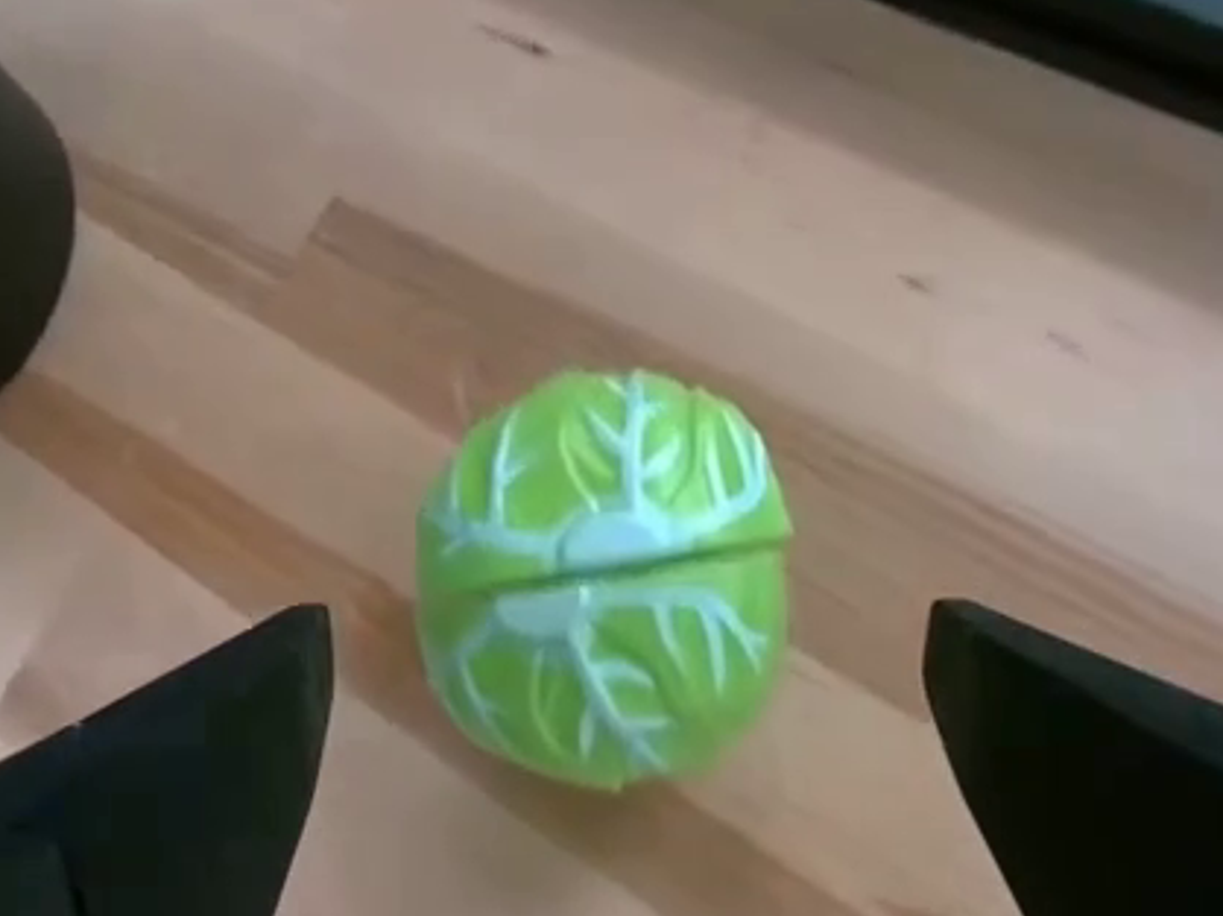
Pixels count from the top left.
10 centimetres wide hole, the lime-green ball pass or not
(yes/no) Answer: Yes
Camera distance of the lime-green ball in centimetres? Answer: I'd say 10.9 centimetres.
